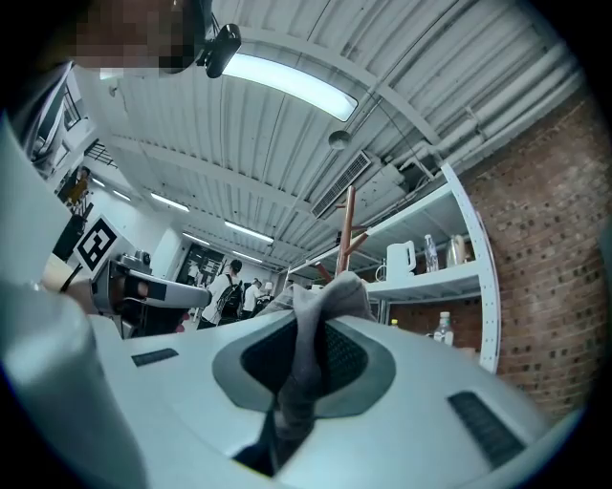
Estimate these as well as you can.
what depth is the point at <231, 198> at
~2.85 meters.
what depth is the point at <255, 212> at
~3.17 meters.
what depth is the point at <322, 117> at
~1.22 meters.
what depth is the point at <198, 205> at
~3.44 meters.
